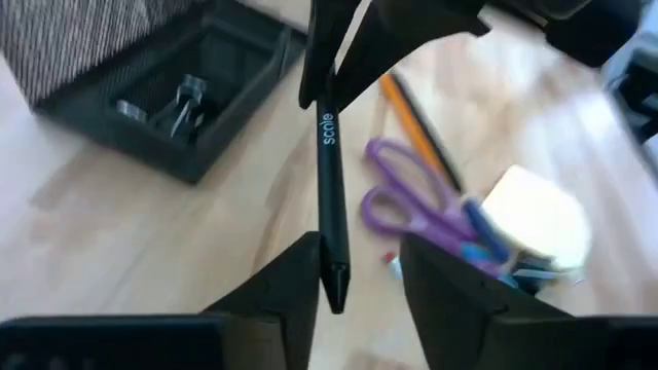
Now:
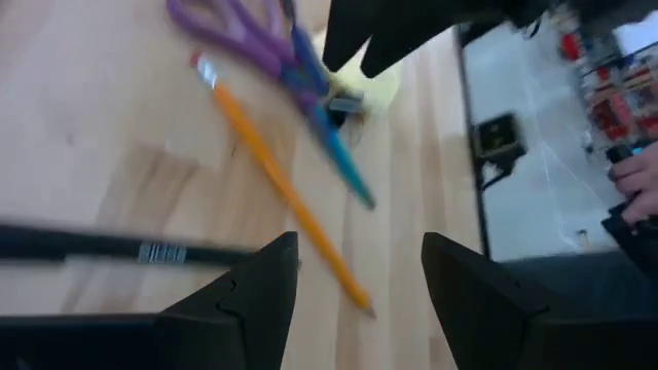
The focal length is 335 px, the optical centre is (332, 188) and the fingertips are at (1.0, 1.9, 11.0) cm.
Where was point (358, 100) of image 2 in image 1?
[545, 262]
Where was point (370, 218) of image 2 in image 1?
out of view
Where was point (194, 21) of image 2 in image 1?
[383, 222]
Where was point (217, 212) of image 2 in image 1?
out of view
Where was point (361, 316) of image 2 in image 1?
out of view
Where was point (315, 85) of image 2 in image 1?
[493, 254]
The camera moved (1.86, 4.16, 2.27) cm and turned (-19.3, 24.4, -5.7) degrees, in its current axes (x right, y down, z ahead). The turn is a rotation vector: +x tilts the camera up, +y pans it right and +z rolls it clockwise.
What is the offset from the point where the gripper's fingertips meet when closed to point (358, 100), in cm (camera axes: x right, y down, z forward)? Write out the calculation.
Same point in image 1: (545, 262)
Lens distortion: small
With the camera's turn undone = (545, 262) rotated by (19.3, -24.4, 5.7) degrees = (375, 155)
Disparity in y = 155 − 100 = 55 px
Pixels from centre = 155 − 188 = -33 px
Depth = (focal length × move down − pixels from centre × move ahead) / disparity = (335 × 4.16 − (-33) × 2.27) / 55 = (1393.6 − (-74.91)) / 55 = 1468.51 / 55 = 26.7 cm
Right of the camera = (x − centre x) × depth / focal length = (358 − 332) × 26.7 / 335 = 2.1 cm
Down from the camera = (y − centre y) × depth / focal length = (100 − 188) × 26.7 / 335 = -7.0 cm
Offset = (right, down, depth) − fingertips = (2.1, -7.0, 26.7) − (1.0, 1.9, 11.0) = (1.1, -8.9, 15.7) cm
If I closed now, would that point be between the fingertips? no
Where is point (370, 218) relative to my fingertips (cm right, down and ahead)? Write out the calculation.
Same point in image 1: out of view, so can't triangulate
Depth ≈ 25.3 cm
Right of the camera = (x − centre x) × depth / focal length = (370 − 332) × 25.3 / 335 = 2.9 cm
Down from the camera = (y − centre y) × depth / focal length = (218 − 188) × 25.3 / 335 = 2.3 cm
Offset = (right, down, depth) − fingertips = (2.9, 2.3, 25.3) − (1.0, 1.9, 11.0) = (1.9, 0.4, 14.3) cm
If I closed now, would that point be between the fingertips? no
